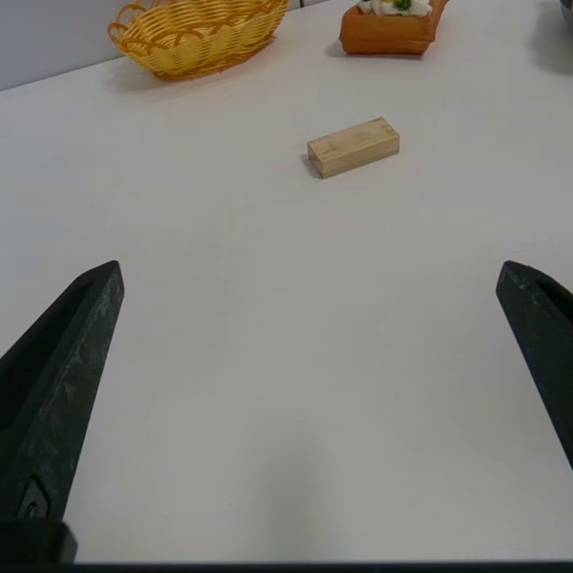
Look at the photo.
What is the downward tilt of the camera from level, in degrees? 49
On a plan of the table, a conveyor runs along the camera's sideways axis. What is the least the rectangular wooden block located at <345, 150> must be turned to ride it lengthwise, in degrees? 19
